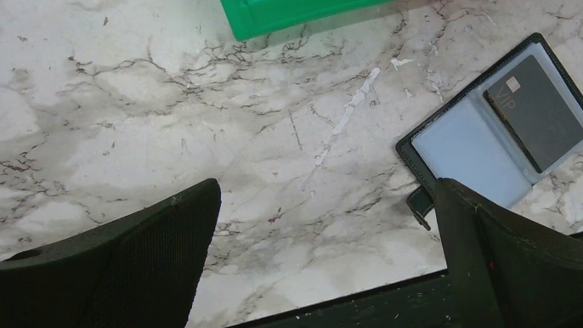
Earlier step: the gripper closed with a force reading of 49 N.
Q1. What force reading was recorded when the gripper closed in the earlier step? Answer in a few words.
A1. 49 N

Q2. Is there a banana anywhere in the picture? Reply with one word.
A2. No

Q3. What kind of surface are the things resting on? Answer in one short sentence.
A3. They are on a worn white surface with a grey and brown marble pattern.

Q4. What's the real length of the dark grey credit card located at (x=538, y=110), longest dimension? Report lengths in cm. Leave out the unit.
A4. 8.5

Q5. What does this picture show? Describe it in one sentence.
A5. Two dark gripper fingers reach over a marble-patterned surface, with an open card holder containing a dark grey card on the right and part of a green plastic object at the top.

